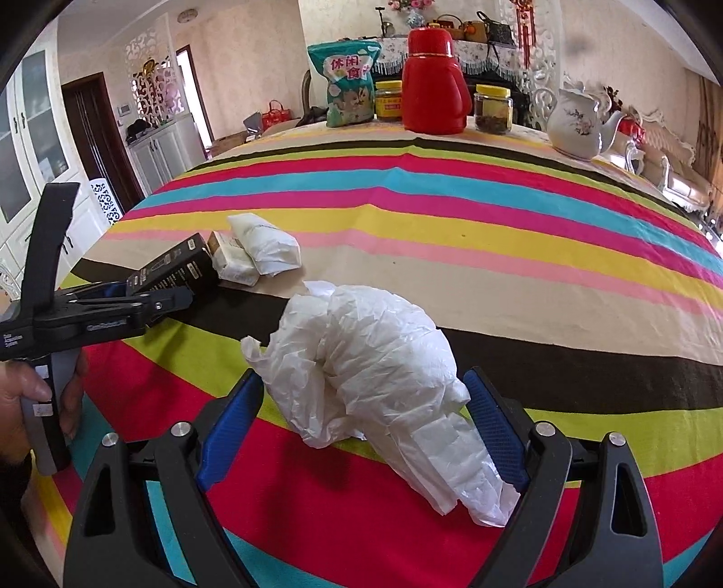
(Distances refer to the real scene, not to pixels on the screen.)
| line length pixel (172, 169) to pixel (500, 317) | 134.7 inches. |
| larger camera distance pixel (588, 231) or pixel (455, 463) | Pixel (588, 231). |
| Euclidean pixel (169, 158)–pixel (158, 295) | 127.6 inches. |
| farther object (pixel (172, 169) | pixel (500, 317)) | Pixel (172, 169). |
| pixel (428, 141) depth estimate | 16.3 inches. |
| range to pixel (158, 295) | 6.4 inches. |
